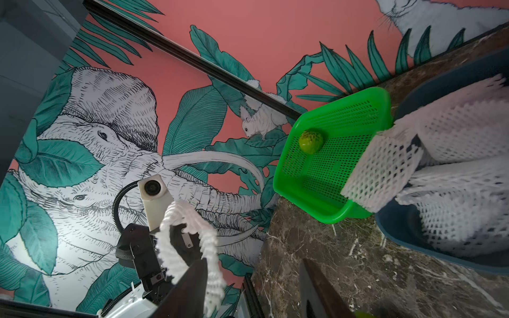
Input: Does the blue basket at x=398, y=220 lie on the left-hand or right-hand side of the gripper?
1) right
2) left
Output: 1
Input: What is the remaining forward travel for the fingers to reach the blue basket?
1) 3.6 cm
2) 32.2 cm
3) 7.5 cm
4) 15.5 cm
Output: 4
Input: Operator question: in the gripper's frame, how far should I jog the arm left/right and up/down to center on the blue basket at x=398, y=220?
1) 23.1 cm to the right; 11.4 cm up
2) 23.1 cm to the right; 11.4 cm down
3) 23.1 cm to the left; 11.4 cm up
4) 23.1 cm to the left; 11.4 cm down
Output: 2
